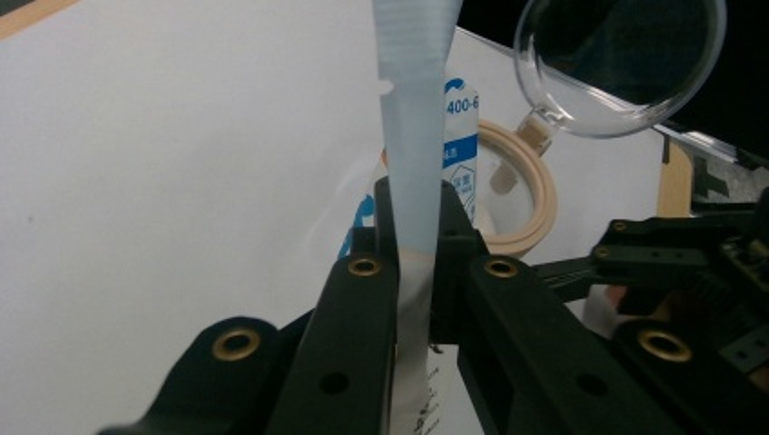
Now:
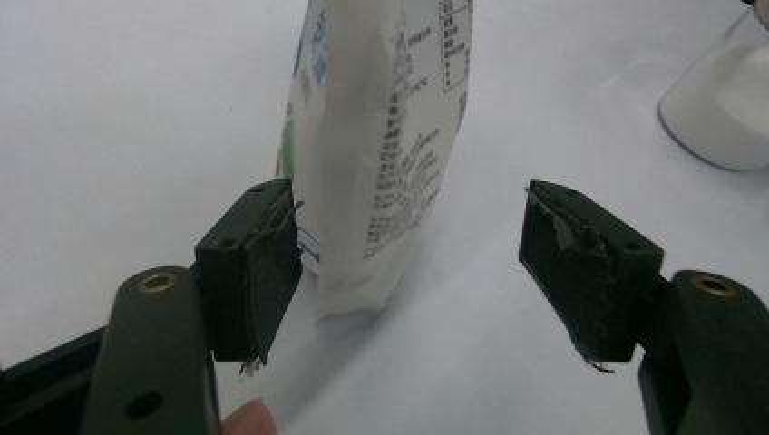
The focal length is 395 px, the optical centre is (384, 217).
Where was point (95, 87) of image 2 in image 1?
out of view
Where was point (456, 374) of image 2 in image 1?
out of view
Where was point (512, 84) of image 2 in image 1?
[188, 290]
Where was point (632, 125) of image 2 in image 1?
hidden
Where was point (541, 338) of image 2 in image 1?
out of view
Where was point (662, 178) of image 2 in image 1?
hidden
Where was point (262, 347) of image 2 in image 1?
on the gripper
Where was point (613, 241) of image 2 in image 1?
on the gripper
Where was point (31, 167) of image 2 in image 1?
out of view
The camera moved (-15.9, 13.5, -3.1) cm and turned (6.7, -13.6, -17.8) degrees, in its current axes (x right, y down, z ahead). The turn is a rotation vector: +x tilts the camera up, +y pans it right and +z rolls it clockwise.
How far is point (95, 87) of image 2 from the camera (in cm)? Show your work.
Same point in image 1: out of view, so can't triangulate
Depth by eye ≈ 21.1 cm
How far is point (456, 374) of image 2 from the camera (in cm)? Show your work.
Same point in image 1: out of view, so can't triangulate
Depth by eye ≈ 16.1 cm
